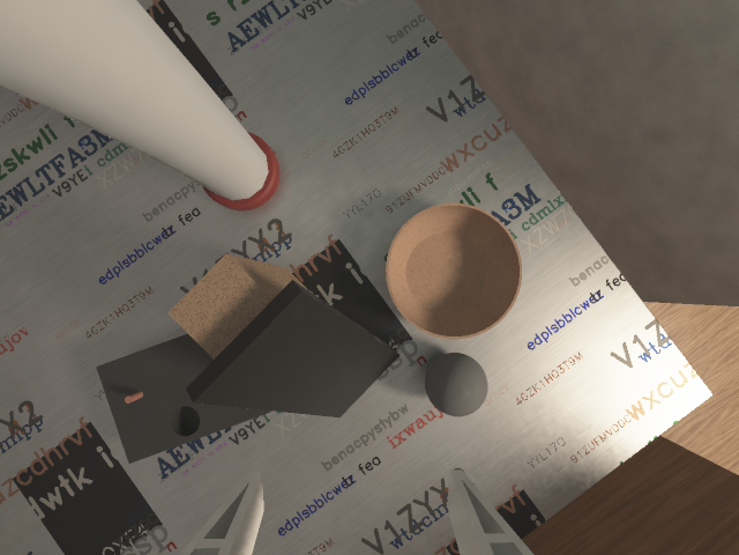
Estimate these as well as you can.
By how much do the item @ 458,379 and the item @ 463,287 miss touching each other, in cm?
about 1.8 centimetres
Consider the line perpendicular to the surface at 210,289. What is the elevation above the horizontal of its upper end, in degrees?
about 90 deg
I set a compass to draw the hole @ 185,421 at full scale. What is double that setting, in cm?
about 3.1 centimetres
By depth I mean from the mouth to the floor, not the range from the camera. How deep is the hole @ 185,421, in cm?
about 2.0 centimetres
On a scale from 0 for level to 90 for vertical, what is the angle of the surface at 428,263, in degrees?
about 0 deg
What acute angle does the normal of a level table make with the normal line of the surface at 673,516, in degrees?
about 90 deg
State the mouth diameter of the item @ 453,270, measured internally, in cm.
about 13.9 centimetres
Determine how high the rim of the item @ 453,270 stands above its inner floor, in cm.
about 4.5 centimetres
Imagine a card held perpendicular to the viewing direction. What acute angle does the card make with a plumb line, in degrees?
about 88 deg
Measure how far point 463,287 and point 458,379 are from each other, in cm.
about 11.3 centimetres
